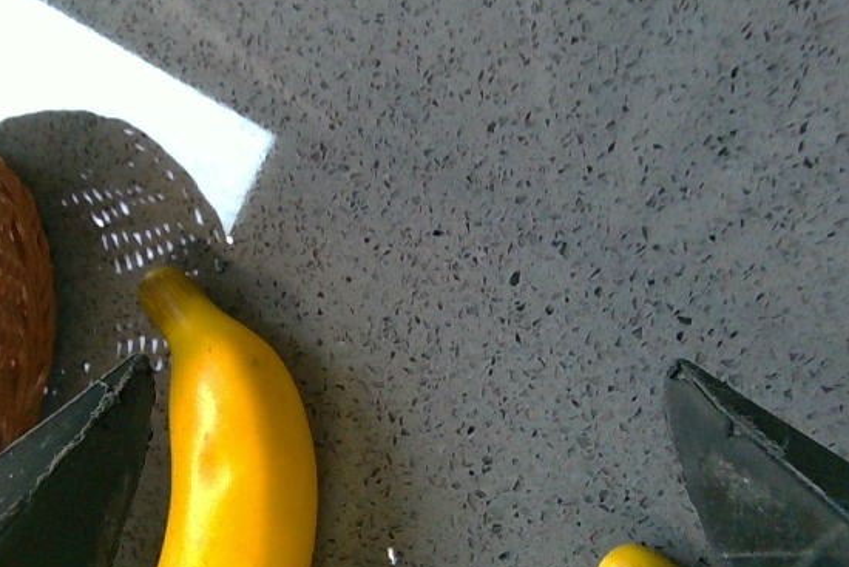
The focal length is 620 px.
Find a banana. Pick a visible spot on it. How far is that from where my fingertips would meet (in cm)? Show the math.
Where the fingertips would meet: pixel (406, 375), depth ≈ 10.0 cm
Banana: pixel (243, 492), depth ≈ 15.3 cm
Forward = object depth − fingertip depth = 15.3 − 10.0 = 5.3 cm
Right of the fingertips ≈ -3.7 cm
Down from the fingertips ≈ 4.1 cm
Total distance = √(forward² + right² + down²) = √(5.3² + (-3.7)² + 4.1²) = 7.7 cm
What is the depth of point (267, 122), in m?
0.202
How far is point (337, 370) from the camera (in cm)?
18.5
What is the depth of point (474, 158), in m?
0.177
